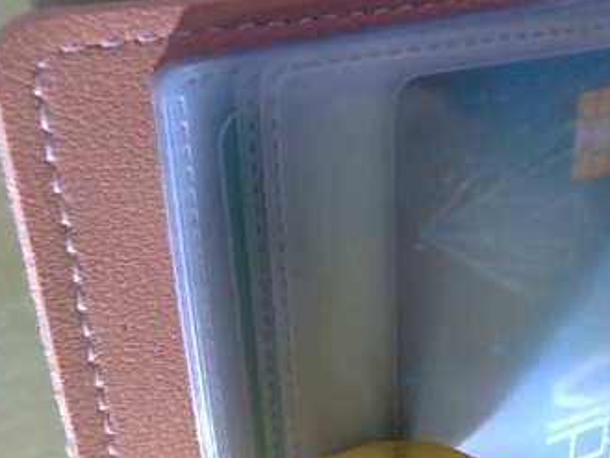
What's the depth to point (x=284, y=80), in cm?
6.6 cm, roughly.

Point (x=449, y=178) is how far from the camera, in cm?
Point (x=449, y=178) sits about 7.8 cm away.

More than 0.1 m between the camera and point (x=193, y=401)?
No.

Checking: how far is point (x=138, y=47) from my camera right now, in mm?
Looks like 67 mm.

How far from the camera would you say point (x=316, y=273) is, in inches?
Around 3.0 in.

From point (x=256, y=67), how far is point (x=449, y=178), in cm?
roughly 2.5 cm

